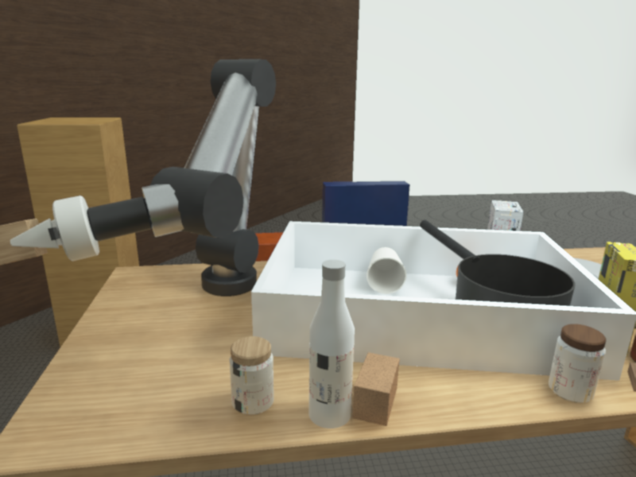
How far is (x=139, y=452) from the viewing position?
1.920 feet

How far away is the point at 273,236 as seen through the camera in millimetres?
2509

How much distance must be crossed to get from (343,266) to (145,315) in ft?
1.727

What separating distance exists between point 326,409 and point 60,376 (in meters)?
0.434

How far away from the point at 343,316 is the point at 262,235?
6.431 ft

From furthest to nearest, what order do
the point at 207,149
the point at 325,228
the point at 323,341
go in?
the point at 325,228
the point at 207,149
the point at 323,341

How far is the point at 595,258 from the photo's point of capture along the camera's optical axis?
1255 millimetres

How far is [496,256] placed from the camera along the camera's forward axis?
94.4 cm

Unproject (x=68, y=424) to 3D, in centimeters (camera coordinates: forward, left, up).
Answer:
(63.0, 34.1, -25.5)

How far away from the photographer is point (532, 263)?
0.921 meters

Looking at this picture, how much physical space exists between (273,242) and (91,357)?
1646mm

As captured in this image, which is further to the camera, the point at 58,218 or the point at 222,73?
the point at 222,73

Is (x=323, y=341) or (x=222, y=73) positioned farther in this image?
(x=222, y=73)

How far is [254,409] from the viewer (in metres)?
0.645

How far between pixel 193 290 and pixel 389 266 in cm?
45.7

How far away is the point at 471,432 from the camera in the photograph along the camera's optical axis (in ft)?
2.093

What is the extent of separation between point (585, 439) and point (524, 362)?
145.3 cm

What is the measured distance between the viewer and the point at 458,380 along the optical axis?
0.736 meters

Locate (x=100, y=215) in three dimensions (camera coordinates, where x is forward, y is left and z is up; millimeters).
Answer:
(623, 294, 31)

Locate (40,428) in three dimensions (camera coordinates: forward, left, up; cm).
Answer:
(62.4, 37.5, -25.7)

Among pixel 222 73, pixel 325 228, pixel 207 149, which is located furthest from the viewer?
pixel 325 228

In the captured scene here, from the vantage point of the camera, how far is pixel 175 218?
64.9 centimetres
